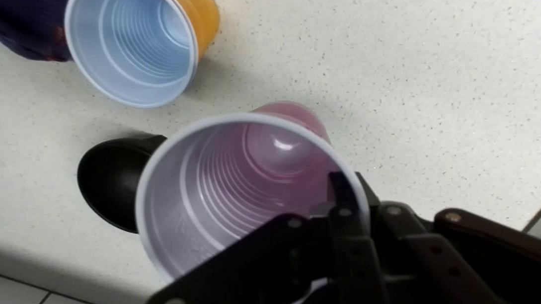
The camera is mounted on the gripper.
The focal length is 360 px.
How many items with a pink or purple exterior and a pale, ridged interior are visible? Only one
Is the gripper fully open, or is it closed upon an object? Closed upon an object
What is the true 3D distance from the spot at (131, 47) to the spot at pixel (248, 36)? [inches] Number only. 4.7
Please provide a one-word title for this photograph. Cups
Does the gap between the lens and the spot at (131, 47) exceed 23 inches? (Y/N) N
